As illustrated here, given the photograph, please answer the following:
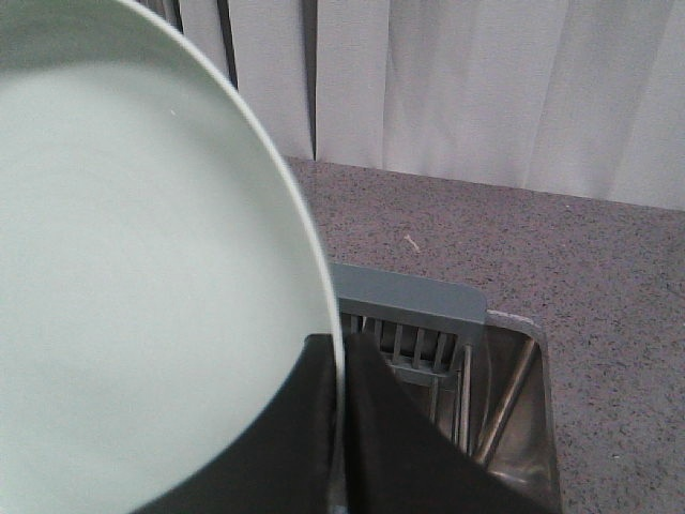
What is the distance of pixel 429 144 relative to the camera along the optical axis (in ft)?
1.771

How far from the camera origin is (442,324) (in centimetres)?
40.1

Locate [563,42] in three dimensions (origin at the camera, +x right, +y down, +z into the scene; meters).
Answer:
(0.196, -0.179, 0.466)

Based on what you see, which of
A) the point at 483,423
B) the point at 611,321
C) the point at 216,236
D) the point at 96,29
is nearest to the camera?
the point at 96,29

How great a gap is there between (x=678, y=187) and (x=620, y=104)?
0.106 m

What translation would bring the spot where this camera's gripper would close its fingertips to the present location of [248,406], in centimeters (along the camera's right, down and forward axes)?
(-2.7, 1.7, 3.0)

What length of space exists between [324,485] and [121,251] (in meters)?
0.120

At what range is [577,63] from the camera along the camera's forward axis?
0.472 meters

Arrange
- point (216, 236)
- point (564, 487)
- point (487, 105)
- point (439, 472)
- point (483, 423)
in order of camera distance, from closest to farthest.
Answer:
point (439, 472)
point (216, 236)
point (564, 487)
point (483, 423)
point (487, 105)

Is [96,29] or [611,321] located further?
[611,321]

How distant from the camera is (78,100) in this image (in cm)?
15.3

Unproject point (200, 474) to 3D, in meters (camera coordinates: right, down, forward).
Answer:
(-0.017, 0.028, 0.064)

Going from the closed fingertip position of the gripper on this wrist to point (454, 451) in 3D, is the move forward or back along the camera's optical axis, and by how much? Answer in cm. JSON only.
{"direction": "back", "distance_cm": 4.8}

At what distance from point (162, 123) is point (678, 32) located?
46.4 cm

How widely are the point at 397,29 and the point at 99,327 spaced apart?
0.415 meters

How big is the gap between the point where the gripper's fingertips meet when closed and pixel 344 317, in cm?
30.1

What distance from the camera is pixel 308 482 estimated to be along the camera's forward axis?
0.063 metres

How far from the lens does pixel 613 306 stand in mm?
411

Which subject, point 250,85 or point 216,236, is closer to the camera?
point 216,236

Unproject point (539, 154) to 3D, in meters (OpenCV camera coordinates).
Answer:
(0.196, -0.088, 0.520)

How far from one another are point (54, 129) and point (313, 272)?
98 mm

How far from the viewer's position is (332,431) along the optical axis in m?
0.093

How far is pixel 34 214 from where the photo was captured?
0.539 ft

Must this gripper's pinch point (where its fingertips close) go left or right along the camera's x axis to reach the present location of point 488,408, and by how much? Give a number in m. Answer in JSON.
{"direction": "right", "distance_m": 0.101}

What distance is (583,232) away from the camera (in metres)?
0.482

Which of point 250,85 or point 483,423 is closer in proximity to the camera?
point 483,423

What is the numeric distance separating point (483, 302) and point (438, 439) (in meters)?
0.346
